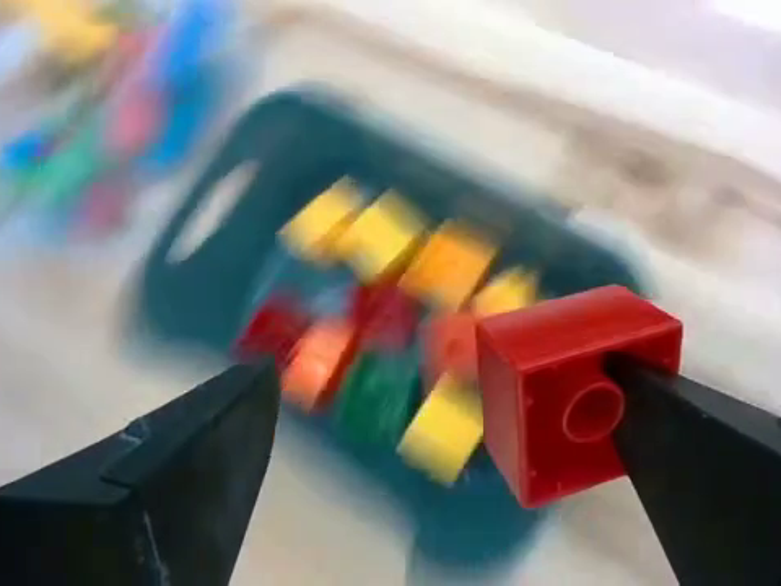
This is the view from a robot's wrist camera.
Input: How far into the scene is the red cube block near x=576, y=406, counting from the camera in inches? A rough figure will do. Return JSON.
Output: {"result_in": 4}
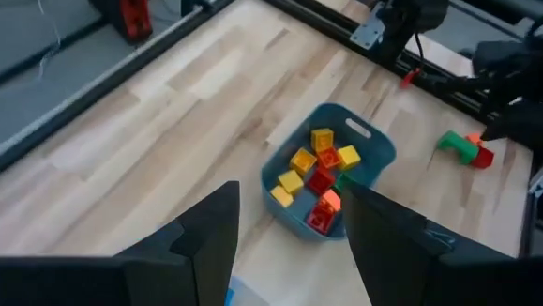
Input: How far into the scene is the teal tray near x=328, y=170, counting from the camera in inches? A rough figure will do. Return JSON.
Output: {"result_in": 20}
